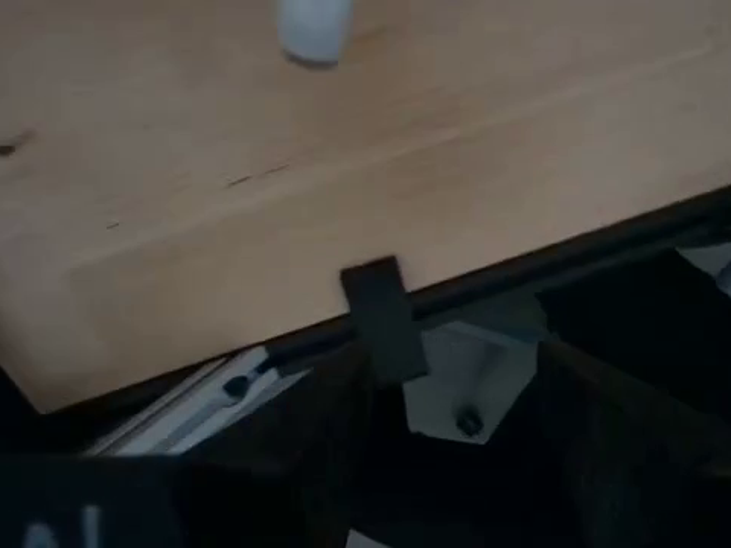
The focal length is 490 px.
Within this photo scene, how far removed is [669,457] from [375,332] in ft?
0.57

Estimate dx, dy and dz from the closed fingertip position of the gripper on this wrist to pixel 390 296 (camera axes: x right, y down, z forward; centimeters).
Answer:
(-0.9, -1.0, 11.5)

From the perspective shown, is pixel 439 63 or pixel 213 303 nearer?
pixel 439 63

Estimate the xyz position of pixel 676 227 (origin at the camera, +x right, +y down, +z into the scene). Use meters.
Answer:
(0.144, -0.022, 0.214)

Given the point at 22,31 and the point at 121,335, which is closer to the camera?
the point at 22,31

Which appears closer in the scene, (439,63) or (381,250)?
(439,63)

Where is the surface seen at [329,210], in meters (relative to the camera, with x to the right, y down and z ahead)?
(-0.015, -0.027, 0.213)

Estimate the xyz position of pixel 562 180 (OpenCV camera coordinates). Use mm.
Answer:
(87, -42, 211)

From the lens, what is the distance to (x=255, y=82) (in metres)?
0.19

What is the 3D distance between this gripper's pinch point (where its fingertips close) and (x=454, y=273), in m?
0.12

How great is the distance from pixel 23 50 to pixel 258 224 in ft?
0.32

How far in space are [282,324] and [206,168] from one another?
0.248 ft

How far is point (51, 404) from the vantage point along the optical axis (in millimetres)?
241

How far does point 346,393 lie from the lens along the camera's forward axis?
0.267 feet

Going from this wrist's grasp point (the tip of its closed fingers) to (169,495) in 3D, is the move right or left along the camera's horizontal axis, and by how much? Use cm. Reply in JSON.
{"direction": "left", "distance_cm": 3.5}

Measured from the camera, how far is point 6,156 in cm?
19.7

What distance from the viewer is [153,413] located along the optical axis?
0.23 metres

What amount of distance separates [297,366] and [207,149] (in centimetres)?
10.2

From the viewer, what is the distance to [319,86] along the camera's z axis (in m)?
0.19

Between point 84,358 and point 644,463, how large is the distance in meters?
0.24

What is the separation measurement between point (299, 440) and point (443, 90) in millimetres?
166

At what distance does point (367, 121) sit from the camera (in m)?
0.20

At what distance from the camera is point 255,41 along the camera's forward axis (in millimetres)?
185

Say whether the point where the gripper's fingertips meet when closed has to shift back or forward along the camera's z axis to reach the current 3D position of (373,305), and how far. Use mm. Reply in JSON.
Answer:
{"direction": "forward", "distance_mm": 116}

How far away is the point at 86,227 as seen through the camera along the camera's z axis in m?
0.21
